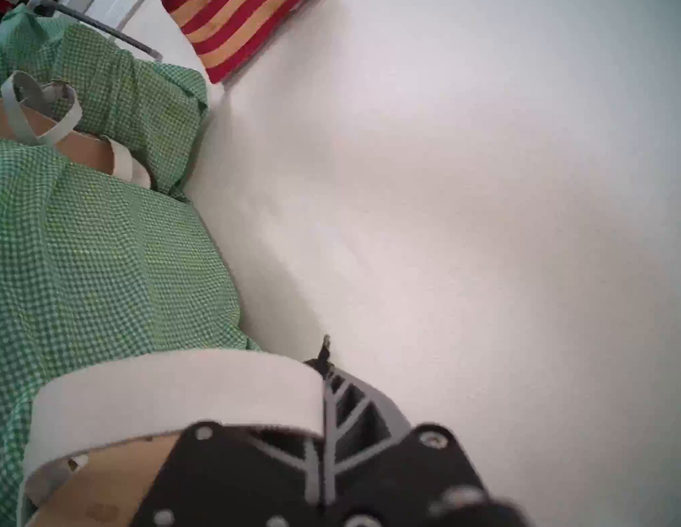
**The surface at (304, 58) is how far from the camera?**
about 0.492 m

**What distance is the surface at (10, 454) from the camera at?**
about 0.130 m

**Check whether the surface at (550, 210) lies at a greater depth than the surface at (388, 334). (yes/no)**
no

